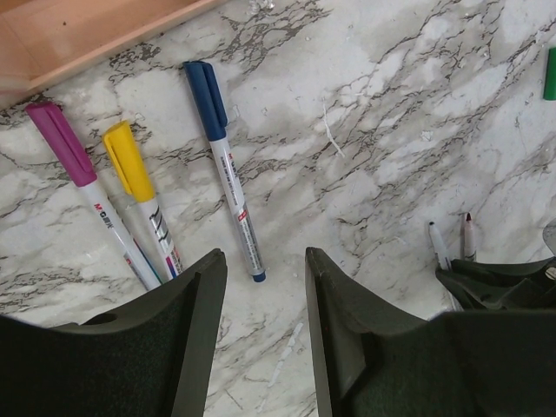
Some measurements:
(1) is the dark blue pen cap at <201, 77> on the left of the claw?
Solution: Yes
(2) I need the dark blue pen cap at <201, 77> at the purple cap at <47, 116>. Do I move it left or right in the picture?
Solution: Left
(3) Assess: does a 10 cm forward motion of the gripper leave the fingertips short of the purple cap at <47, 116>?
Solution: No
